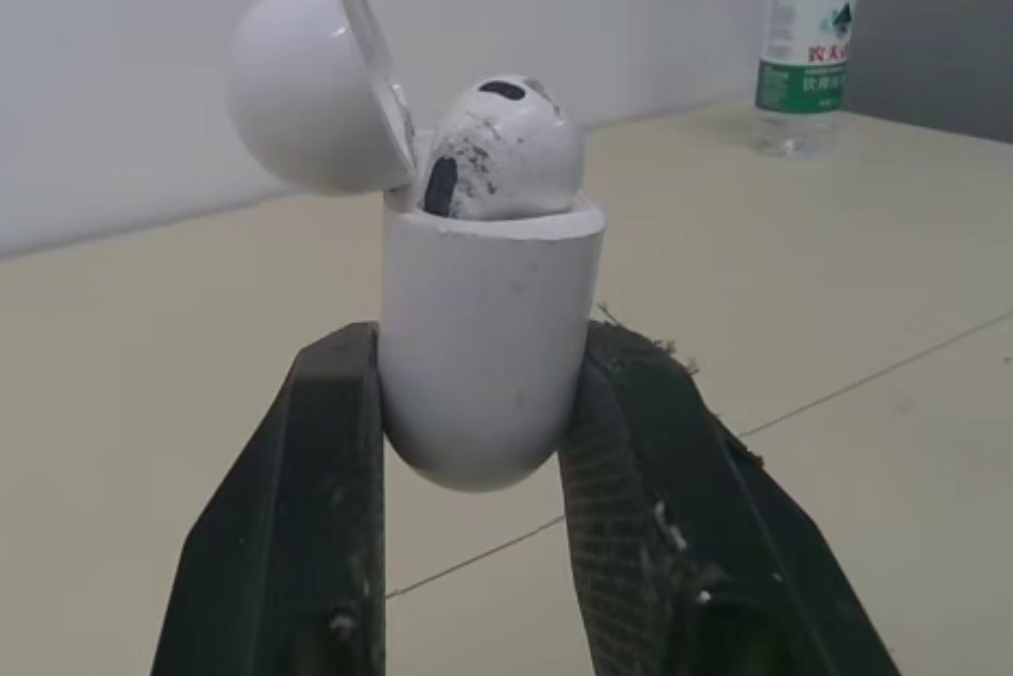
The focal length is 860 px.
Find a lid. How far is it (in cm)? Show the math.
Pixel: (319, 107)
Edges: (232, 116), (391, 63)
Apparent size = sqrt((391 - 232)^2 + (116 - 63)^2) = 168 px
True size: about 1.5 cm
Distance from the camera = focal length * true size / apparent size = 860 * 1.5 / 168 = 7.7 cm
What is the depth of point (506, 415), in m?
0.080
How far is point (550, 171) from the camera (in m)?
0.077
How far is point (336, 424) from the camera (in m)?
0.072
